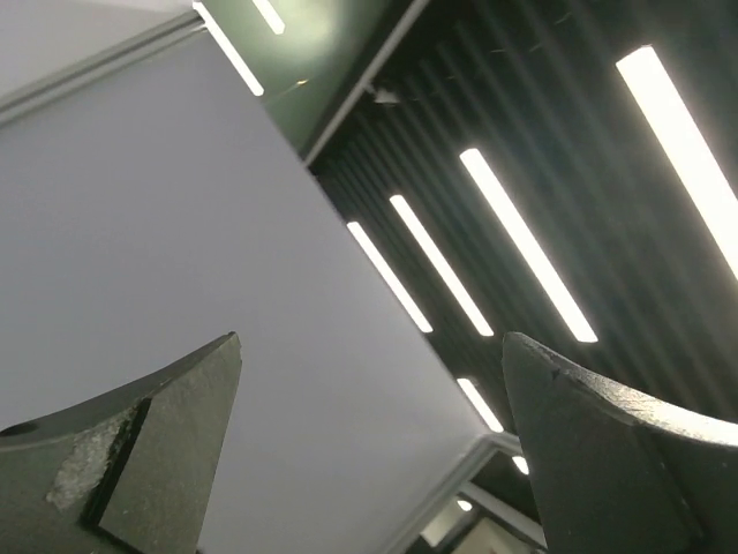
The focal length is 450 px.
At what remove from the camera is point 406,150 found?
387.9cm

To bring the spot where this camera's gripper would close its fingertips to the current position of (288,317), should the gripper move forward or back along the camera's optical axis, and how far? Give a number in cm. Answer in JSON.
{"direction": "forward", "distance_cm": 74.6}

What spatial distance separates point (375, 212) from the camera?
4709 millimetres

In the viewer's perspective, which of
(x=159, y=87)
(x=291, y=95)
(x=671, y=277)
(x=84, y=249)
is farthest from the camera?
(x=291, y=95)

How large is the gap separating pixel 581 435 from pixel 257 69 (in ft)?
11.987

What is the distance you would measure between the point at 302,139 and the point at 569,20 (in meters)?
2.941

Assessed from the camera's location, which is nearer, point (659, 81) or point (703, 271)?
point (659, 81)

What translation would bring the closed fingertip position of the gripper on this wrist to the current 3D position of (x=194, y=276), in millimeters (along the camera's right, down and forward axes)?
(-331, -26, 688)

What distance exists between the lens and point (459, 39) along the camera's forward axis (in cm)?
297.4

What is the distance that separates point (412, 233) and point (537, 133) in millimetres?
1768

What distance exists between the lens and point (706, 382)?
2.506m

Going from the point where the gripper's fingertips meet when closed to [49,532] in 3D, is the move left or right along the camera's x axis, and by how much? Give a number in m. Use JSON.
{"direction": "left", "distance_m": 0.046}

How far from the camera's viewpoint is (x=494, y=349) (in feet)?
13.289

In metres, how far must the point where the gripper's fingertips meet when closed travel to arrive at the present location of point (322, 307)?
0.784

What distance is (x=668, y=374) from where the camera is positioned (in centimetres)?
269.5

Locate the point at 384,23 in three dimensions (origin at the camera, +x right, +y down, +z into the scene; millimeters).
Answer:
(85, -1903, 3315)

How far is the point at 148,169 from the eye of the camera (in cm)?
82.6

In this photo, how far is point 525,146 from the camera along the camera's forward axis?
2.846 metres

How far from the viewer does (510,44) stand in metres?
2.564

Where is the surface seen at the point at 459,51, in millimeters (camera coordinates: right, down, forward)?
(580, -1536, 3002)

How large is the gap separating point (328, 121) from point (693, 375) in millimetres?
3675

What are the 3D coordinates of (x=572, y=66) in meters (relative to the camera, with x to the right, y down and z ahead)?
(1.049, -1.126, 2.348)

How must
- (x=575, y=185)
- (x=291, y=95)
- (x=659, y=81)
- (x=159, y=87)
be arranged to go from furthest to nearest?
(x=291, y=95), (x=575, y=185), (x=659, y=81), (x=159, y=87)

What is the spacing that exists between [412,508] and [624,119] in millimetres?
2183

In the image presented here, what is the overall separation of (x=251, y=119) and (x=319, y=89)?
321.3cm

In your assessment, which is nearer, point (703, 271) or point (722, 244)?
point (722, 244)

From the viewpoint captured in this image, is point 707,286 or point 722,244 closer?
point 722,244
